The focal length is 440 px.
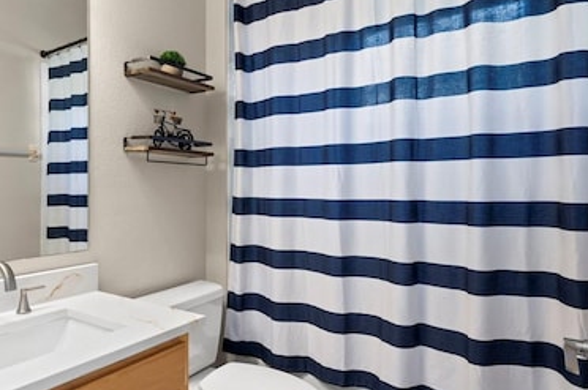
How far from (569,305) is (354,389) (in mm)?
834

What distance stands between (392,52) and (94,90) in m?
1.15

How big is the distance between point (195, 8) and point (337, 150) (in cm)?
99

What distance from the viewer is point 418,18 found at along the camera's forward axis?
68.0 inches

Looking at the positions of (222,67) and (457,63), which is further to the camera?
(222,67)

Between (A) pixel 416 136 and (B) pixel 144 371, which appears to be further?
(A) pixel 416 136

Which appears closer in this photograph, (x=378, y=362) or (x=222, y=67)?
(x=378, y=362)

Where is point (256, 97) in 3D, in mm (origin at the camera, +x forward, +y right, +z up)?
(2065, -187, 461)

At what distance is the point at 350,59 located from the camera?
1.85 meters

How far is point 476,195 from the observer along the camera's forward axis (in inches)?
63.4

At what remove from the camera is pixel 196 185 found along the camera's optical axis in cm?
211

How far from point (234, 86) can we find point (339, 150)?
0.64 metres

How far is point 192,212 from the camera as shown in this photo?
207 centimetres

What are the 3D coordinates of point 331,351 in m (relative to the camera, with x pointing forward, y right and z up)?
(1.87, 0.14, -0.65)

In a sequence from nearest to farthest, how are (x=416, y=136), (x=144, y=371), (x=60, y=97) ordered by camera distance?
(x=144, y=371)
(x=60, y=97)
(x=416, y=136)

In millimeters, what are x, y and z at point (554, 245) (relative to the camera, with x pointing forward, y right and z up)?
(1523, 798, -159)

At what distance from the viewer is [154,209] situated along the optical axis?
1.85m

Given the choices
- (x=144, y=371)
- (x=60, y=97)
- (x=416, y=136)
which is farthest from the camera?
(x=416, y=136)

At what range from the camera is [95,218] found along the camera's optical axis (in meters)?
1.59

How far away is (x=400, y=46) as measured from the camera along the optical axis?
1729 millimetres

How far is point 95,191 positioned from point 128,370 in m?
0.76

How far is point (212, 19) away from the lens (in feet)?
7.01

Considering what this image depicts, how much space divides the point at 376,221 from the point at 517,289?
1.66 ft
